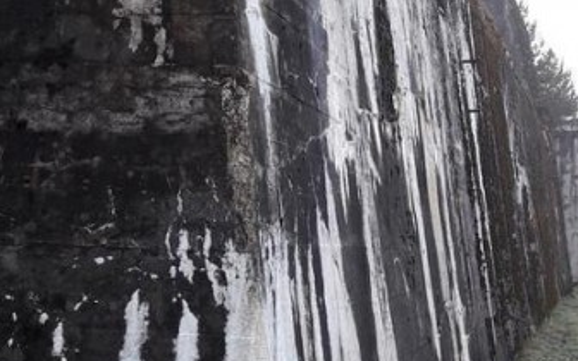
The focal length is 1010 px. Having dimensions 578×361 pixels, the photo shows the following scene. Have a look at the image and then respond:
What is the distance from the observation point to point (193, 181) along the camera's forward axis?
3847 mm

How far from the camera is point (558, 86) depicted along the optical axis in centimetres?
4491

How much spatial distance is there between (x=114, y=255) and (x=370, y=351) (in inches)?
71.5

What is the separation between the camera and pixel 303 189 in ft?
14.6

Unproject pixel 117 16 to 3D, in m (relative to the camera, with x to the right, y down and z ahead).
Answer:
(-0.68, -0.65, 4.05)

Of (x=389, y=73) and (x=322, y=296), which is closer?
(x=322, y=296)

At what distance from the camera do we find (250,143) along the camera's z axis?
3869 millimetres

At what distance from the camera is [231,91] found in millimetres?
3890

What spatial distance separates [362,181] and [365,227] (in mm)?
269

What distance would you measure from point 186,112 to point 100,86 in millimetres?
382

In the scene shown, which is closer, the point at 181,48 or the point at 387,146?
the point at 181,48

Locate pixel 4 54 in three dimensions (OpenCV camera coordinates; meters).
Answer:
(-1.16, -0.51, 4.15)

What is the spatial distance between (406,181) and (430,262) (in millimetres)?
800

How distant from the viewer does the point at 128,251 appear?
386 centimetres

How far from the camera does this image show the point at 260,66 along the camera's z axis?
409cm

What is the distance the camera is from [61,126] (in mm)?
4038

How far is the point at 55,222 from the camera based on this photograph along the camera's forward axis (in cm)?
395

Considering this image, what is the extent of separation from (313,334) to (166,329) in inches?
30.1

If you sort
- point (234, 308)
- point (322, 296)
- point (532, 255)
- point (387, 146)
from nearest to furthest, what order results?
point (234, 308), point (322, 296), point (387, 146), point (532, 255)

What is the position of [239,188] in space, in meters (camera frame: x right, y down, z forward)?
(-0.18, 0.03, 3.81)

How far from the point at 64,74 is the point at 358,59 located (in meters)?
2.28

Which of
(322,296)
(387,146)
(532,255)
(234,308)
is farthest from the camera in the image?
(532,255)

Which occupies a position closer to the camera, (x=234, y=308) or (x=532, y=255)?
(x=234, y=308)
